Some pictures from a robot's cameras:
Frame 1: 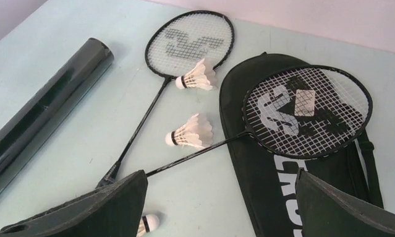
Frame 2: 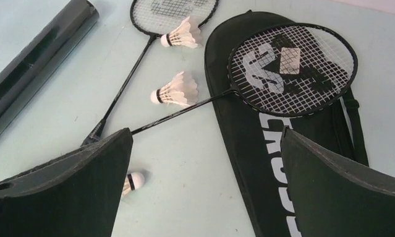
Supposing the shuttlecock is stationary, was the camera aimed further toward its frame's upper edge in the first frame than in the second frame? Yes
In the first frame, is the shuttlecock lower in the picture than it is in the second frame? Yes
